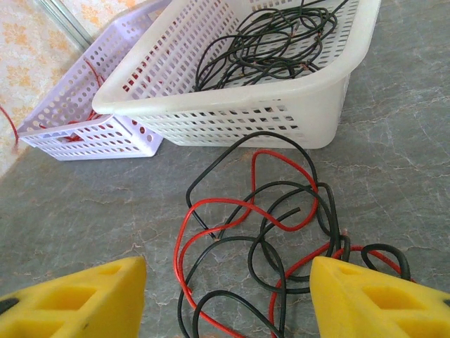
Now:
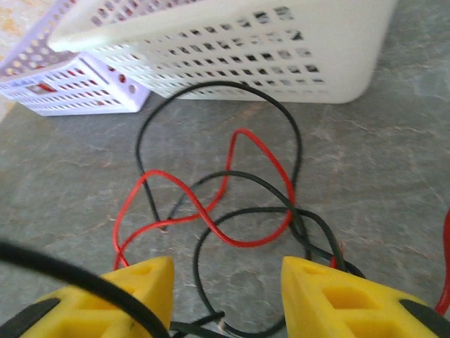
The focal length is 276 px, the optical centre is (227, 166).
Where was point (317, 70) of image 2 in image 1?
[298, 128]
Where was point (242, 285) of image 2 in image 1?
[253, 287]
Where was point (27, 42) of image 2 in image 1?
[50, 99]
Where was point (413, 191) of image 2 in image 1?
[370, 209]
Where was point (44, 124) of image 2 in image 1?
[61, 167]
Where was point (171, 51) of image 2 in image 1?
[193, 115]
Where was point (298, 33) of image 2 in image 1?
[284, 108]
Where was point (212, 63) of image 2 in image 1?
[223, 122]
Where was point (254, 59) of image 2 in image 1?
[254, 121]
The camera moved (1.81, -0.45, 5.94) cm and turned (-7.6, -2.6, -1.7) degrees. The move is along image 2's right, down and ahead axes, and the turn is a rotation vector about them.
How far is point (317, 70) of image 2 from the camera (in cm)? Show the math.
Same point in image 1: (298, 128)
Lens distortion: small
Without the rotation = (298, 128) rotated by (7.6, 2.6, 1.7) degrees = (315, 91)
Parallax in y = 91 - 70 = 21 px
Pixels from centre = 91 - 166 = -75 px
Depth = (focal length × move down - pixels from centre × move ahead) / parallax = (276 × (-0.45) - (-75) × 5.94) / 21 = (-124.2 - (-445.5)) / 21 = 321.3 / 21 = 15.3 cm
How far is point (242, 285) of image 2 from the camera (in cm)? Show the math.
Same point in image 1: (253, 287)
Lens distortion: small
Without the rotation = (253, 287) rotated by (7.6, 2.6, 1.7) degrees = (261, 247)
Parallax in y = 247 - 285 = -38 px
Pixels from centre = 247 - 166 = 81 px
Depth = (focal length × move down - pixels from centre × move ahead) / parallax = (276 × (-0.45) - 81 × 5.94) / (-38) = (-124.2 - 481.14) / (-38) = -605.34 / (-38) = 15.9 cm
